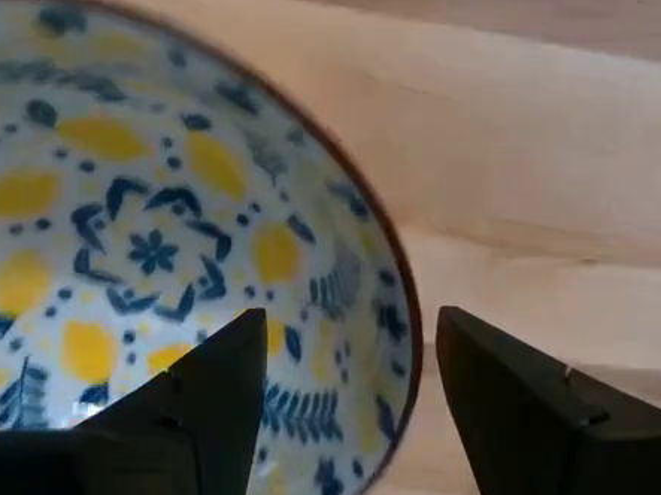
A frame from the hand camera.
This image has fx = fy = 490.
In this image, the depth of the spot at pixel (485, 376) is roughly 8.2 centimetres.
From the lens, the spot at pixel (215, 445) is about 6.6 centimetres away.
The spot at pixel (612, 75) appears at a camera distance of 11.3 centimetres.
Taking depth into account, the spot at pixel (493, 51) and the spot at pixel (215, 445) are 10.1 centimetres apart.
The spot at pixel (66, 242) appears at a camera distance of 13.3 centimetres.
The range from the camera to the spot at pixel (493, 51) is 11.2 centimetres.
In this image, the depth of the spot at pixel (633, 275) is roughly 13.7 centimetres.
